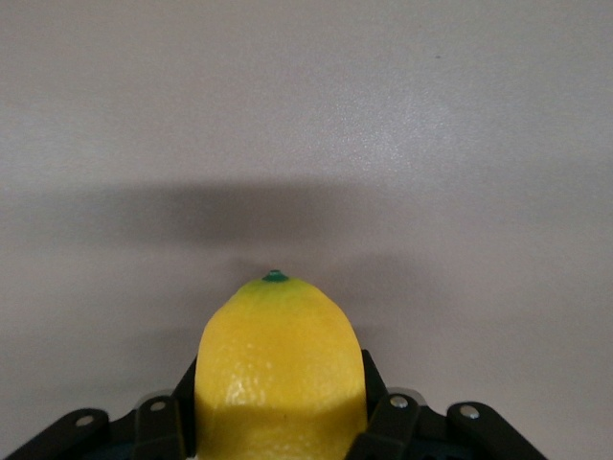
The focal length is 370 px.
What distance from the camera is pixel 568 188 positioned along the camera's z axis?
16.9 centimetres

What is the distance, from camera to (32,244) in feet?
0.573

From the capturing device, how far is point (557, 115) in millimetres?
164

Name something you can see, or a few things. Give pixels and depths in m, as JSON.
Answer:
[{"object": "lemon", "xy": [281, 360], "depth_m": 0.109}]

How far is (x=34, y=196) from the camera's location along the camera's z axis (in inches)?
6.73

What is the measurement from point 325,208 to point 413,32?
3.35 inches

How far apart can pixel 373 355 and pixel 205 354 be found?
0.093 m

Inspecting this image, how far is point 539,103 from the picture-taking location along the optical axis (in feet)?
0.535

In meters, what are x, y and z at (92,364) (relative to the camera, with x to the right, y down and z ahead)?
(-0.109, 0.067, 0.184)

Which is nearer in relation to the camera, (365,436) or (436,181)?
(365,436)

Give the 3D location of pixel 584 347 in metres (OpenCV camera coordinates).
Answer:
(0.136, 0.057, 0.181)

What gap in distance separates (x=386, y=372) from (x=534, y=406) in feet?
0.258

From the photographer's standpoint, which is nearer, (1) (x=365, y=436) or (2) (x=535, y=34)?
(1) (x=365, y=436)

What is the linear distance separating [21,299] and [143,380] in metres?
0.071

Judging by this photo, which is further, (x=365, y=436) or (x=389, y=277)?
(x=389, y=277)

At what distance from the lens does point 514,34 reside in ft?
0.520

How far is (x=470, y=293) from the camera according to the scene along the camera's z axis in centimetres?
17.7

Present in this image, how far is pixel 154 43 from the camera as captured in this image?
0.525ft
